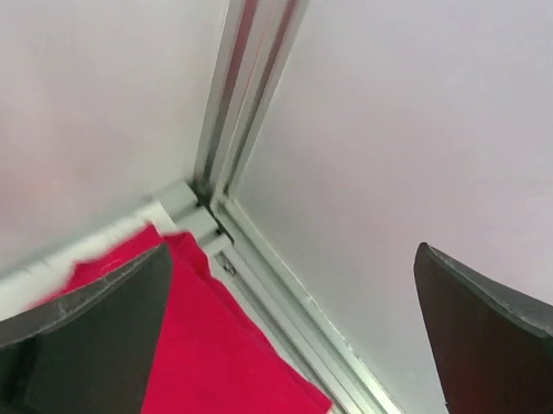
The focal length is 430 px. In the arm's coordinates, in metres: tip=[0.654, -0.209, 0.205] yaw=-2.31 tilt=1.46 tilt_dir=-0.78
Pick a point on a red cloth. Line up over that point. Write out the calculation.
Red cloth: at (225, 400)
Spot straight below the gripper: (214, 371)
Offset right in the image ≈ 0.009 m
Offset up in the image ≈ -0.017 m
Image right, in the arm's axes = (cos(yaw), sin(yaw)) = (cos(-2.31), sin(-2.31)) = (-0.674, -0.739)
Image up, in the arm's axes = (-sin(yaw), cos(yaw)) = (0.739, -0.674)
Move = offset right × image right + offset up × image up = 0.009 × (-0.674, -0.739) + (-0.017) × (0.739, -0.674) = (-0.019, 0.005) m
Goal = tip + move = (0.654, -0.209) + (-0.019, 0.005) = (0.635, -0.204) m
Length of the move = √((-0.019)² + 0.005²) = 0.01965 m
Lined up already (within 0.02 m)? 0.01965 < 0.02, so yes
